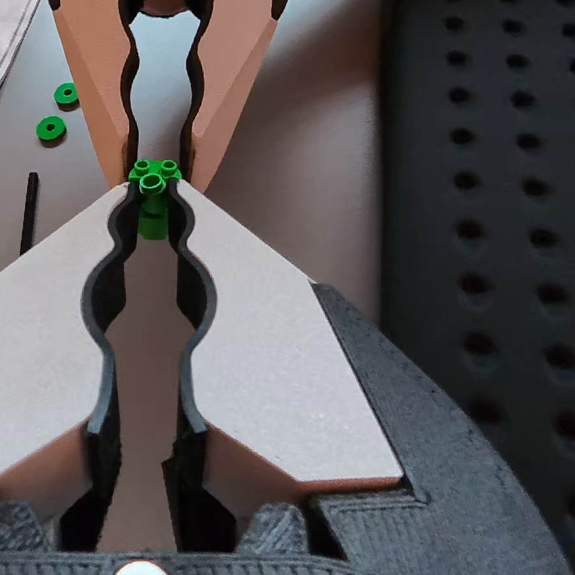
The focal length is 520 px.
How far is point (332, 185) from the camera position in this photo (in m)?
0.24

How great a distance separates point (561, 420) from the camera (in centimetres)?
19.0

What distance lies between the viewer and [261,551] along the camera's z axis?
0.200 ft

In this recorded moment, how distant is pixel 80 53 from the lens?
13.9 cm

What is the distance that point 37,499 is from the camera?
0.07 metres

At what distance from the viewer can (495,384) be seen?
0.19 m

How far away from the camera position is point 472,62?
0.24 metres

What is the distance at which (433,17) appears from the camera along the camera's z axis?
256 mm

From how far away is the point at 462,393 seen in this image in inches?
7.47
